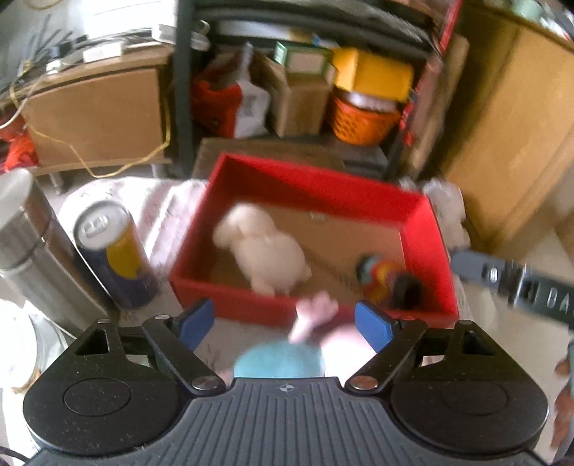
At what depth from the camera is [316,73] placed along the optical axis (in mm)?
609

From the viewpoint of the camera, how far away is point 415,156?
679mm

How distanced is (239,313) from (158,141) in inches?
20.00

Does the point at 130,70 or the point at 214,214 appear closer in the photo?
the point at 214,214

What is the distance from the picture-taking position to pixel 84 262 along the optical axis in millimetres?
171

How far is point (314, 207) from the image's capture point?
0.36 meters

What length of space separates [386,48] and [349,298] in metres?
0.52

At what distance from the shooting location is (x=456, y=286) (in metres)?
0.33

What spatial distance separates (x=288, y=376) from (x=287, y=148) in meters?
0.42

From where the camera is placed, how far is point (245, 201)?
0.36 m

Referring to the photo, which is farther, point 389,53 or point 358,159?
point 358,159

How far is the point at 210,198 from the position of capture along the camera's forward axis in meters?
0.28

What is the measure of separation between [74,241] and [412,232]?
0.40 meters

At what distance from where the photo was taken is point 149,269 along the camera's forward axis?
0.24 metres

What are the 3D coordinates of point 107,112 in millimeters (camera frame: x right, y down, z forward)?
(-413, -298, 462)

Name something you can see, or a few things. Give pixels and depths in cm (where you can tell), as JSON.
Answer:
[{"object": "white plush toy", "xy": [266, 247], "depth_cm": 25.7}, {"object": "steel flask", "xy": [32, 244]}, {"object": "red box", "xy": [427, 229], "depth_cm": 31.7}]

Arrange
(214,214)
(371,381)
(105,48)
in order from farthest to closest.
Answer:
(105,48), (214,214), (371,381)

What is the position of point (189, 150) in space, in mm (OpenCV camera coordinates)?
(-234, -221, 594)
